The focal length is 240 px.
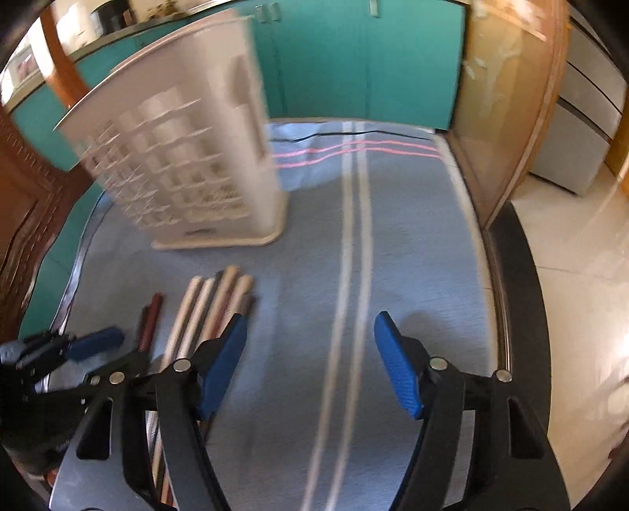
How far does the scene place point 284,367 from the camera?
0.13m

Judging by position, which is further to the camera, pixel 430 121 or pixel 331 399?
pixel 430 121

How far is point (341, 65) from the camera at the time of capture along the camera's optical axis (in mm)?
835

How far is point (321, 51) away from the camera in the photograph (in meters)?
0.79

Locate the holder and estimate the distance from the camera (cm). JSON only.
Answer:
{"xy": [188, 157], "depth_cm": 11.4}

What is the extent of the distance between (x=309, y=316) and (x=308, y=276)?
0.03m

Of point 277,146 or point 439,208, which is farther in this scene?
point 277,146

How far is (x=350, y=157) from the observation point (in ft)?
0.66

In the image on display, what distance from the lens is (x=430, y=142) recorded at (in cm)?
20.9

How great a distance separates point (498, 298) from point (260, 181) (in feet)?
2.46

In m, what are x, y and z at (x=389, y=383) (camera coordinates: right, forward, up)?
(0.042, 0.111, -0.068)

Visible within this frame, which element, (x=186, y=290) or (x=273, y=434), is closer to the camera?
(x=273, y=434)

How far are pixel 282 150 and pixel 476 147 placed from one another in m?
0.91

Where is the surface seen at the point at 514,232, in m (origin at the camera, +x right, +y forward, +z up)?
(0.755, 0.659, 0.083)

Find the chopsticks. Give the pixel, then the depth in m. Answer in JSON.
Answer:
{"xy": [212, 307], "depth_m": 0.151}

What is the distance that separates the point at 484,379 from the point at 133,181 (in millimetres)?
215

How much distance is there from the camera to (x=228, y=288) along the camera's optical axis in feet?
0.52

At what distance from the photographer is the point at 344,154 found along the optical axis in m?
0.21

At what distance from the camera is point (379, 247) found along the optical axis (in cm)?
15.5
